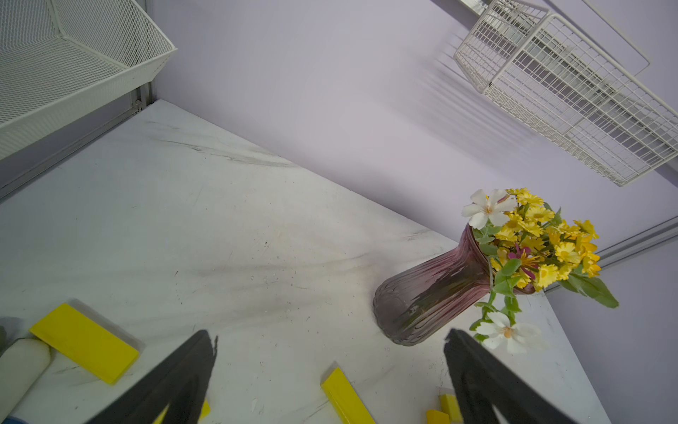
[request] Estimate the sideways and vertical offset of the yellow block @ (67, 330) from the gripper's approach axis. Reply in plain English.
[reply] Shift 0.267 m to the left and 0.121 m down.
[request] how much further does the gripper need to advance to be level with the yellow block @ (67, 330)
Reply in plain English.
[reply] It's 0.099 m.
